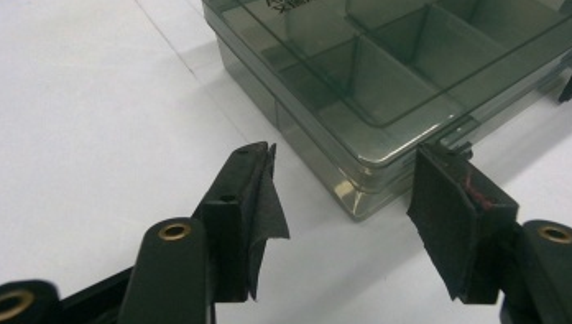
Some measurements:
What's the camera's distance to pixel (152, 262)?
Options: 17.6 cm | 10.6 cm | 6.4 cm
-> 6.4 cm
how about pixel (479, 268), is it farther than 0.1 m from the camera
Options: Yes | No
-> No
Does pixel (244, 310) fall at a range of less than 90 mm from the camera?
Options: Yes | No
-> No
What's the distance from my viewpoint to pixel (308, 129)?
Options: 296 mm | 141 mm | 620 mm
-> 141 mm
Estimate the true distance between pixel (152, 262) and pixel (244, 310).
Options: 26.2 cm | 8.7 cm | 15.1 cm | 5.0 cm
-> 8.7 cm
